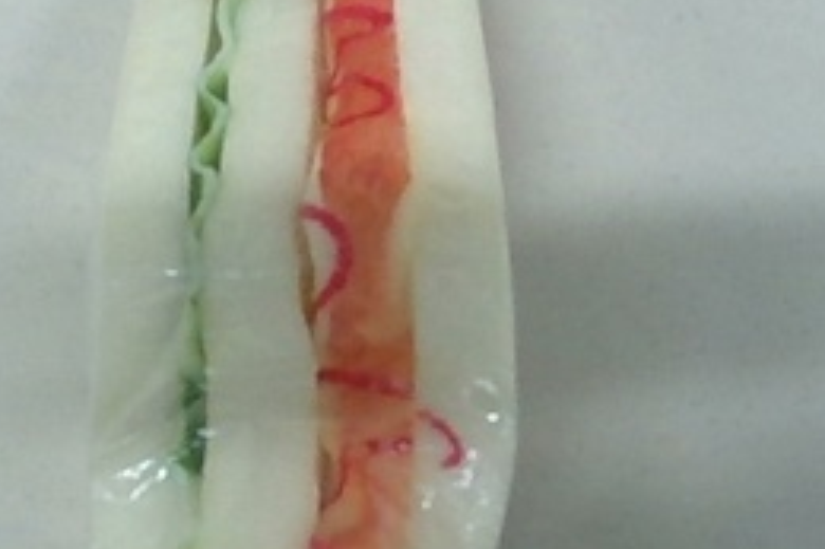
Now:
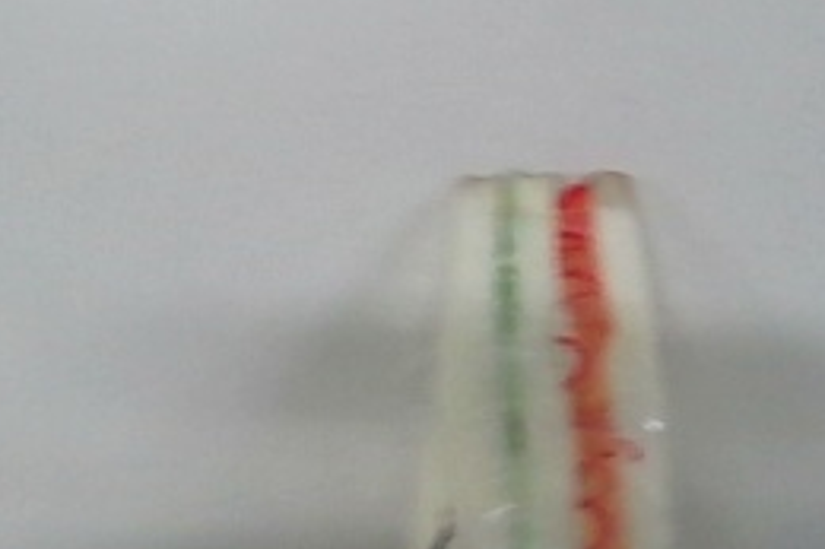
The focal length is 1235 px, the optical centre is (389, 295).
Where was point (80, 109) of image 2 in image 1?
out of view
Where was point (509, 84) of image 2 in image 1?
out of view
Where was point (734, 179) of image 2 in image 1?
out of view
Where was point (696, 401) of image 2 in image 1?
[613, 288]
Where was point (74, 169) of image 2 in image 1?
out of view
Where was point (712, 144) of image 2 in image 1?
out of view
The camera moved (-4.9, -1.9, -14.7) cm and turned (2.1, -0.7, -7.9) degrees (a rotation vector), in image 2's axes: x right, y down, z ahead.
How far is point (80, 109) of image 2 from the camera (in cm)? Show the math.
Same point in image 1: out of view, so can't triangulate
Depth ≈ 33.5 cm
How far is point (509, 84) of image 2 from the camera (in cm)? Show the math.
Same point in image 1: out of view, so can't triangulate
Depth ≈ 33.5 cm
